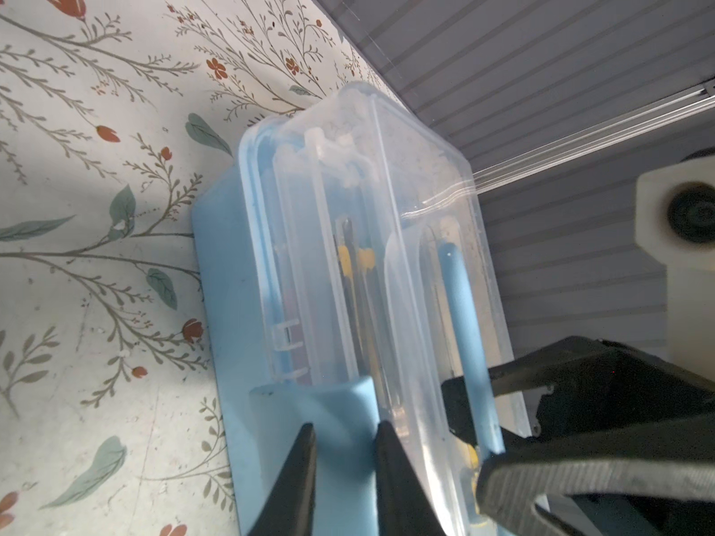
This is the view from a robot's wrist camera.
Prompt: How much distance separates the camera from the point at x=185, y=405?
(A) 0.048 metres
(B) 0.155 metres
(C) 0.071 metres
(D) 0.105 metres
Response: B

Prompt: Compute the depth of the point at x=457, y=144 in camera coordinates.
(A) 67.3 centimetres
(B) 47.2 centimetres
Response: A

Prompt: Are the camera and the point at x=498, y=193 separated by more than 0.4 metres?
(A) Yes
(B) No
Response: A

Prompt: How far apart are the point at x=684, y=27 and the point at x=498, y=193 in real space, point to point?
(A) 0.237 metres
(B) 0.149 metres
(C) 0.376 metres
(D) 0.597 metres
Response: C

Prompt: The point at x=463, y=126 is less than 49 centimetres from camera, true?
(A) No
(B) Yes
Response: A

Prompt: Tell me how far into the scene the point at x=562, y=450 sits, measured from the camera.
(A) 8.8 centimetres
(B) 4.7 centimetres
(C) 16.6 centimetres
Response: A

